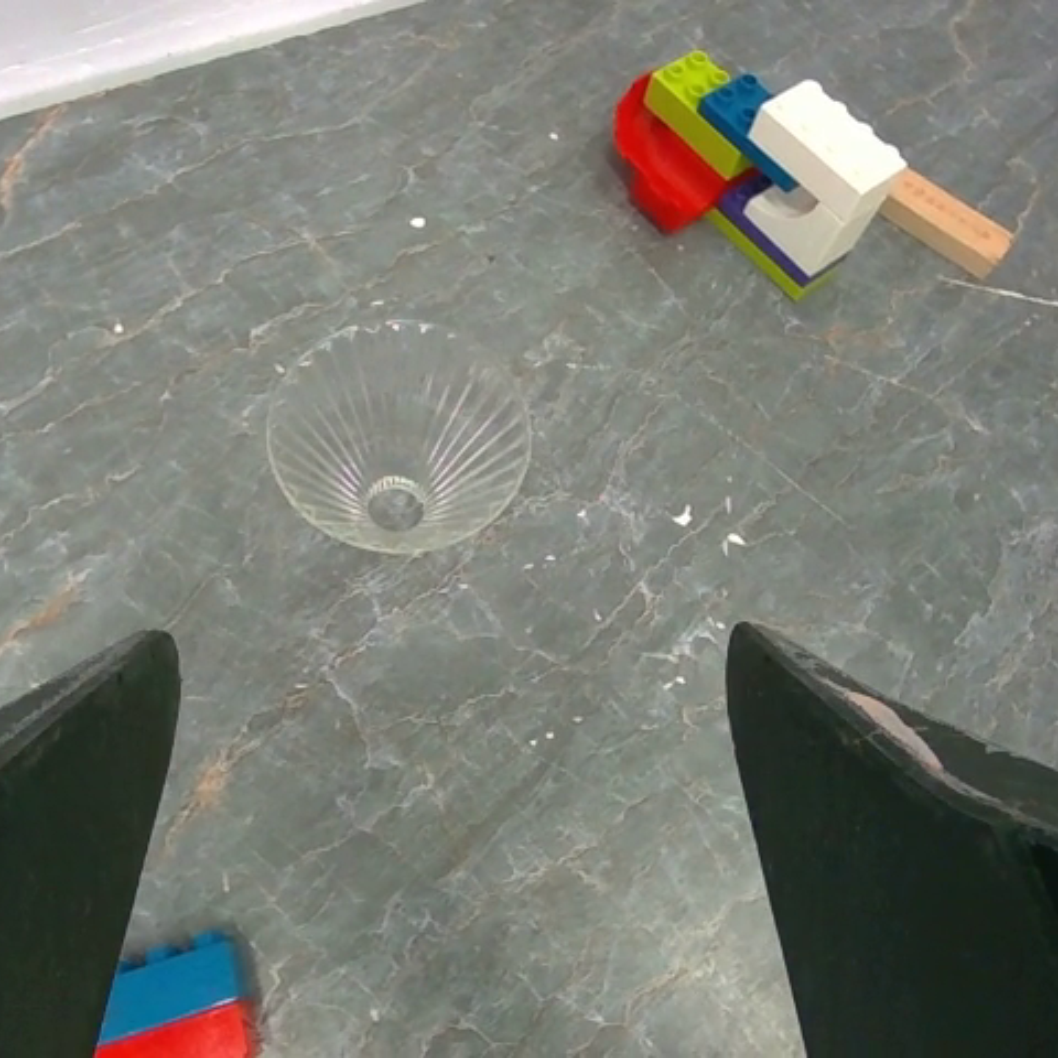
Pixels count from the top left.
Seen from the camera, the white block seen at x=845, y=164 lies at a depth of 42 centimeters.
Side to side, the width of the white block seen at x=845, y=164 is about 4 centimeters.
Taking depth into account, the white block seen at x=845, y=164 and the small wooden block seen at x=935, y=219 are 11 centimeters apart.
